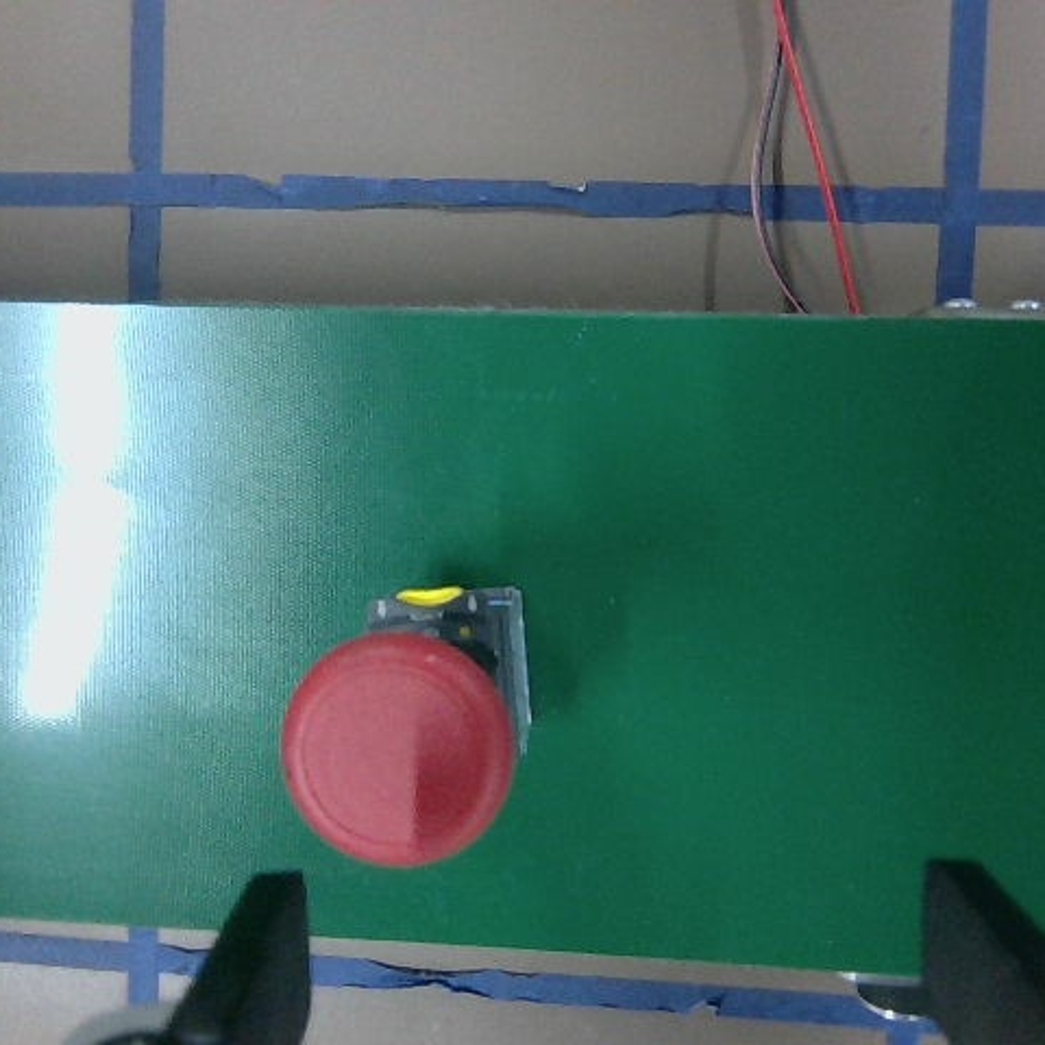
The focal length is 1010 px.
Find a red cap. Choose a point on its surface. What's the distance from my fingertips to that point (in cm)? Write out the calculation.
Where the fingertips would meet: at (610, 894), depth: about 16.0 cm
Red cap: at (395, 730), depth: about 16.5 cm
Ahead = object depth - fingertip depth = 16.5 - 16.0 = 0.5 cm
Right of the fingertips: about -3.5 cm
Down from the fingertips: about -2.5 cm
Distance = sqrt(ahead^2 + right^2 + down^2) = sqrt(0.5^2 + (-3.5)^2 + (-2.5)^2) = 4.3 cm
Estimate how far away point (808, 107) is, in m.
0.28
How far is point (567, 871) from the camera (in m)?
0.23
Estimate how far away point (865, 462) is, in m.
0.22
